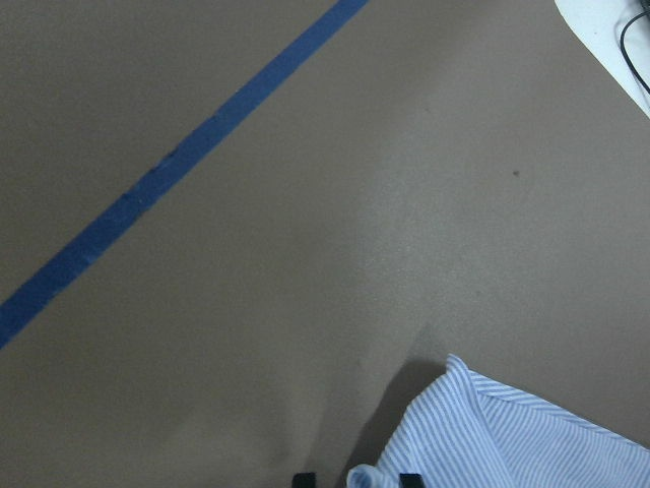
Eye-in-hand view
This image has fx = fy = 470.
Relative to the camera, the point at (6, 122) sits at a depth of 16.3 cm.
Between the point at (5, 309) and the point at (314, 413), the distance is 11.3 cm.
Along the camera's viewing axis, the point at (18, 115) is 16.5 cm out.
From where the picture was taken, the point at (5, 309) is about 15.1 cm away.
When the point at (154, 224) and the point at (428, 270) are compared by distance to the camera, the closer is the point at (154, 224).
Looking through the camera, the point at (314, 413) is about 18.3 cm away.
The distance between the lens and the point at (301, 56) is 21.5 cm.
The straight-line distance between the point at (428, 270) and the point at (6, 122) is 17.5 cm.
